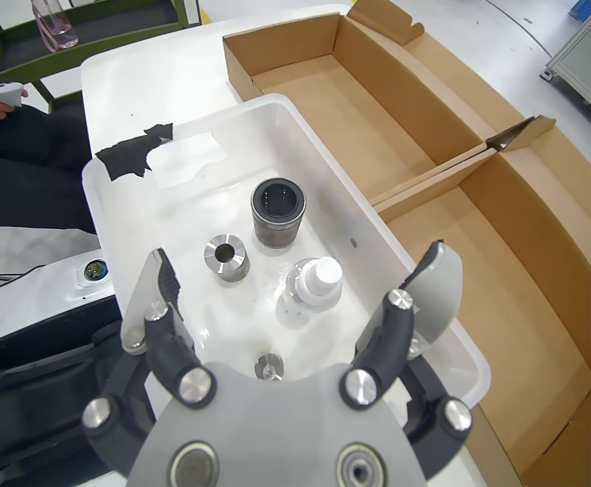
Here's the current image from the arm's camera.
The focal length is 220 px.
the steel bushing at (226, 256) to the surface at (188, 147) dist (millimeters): 111
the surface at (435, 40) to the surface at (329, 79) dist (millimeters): 289
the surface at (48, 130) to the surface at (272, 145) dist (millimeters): 559
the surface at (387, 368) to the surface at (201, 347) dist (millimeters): 205
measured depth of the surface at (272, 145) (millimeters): 267
